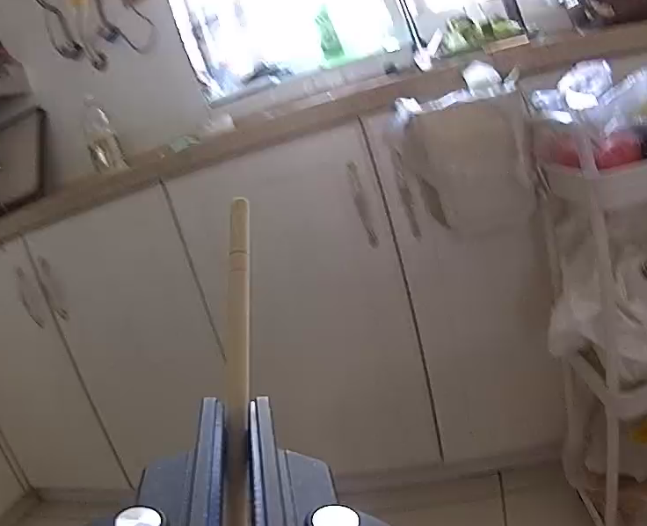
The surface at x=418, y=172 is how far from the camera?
Around 782 mm.
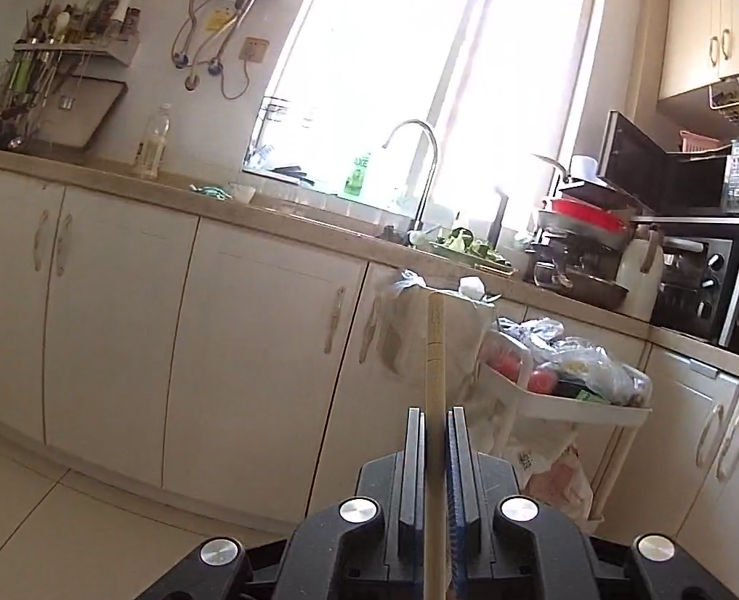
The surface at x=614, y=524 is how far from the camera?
Around 910 mm.
